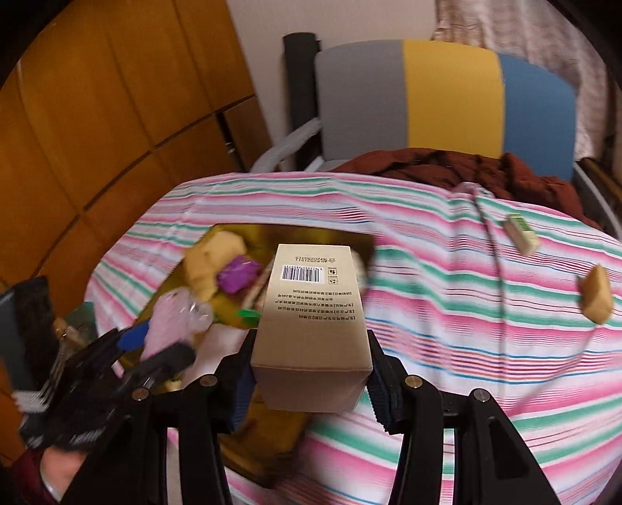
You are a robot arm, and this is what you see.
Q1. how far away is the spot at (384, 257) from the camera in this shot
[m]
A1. The spot at (384, 257) sits about 0.299 m away.

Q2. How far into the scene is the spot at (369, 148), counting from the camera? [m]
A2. Roughly 0.854 m.

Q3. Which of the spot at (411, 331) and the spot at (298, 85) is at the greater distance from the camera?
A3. My answer is the spot at (298, 85).

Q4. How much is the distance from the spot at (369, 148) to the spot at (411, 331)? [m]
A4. 0.850 m or so.

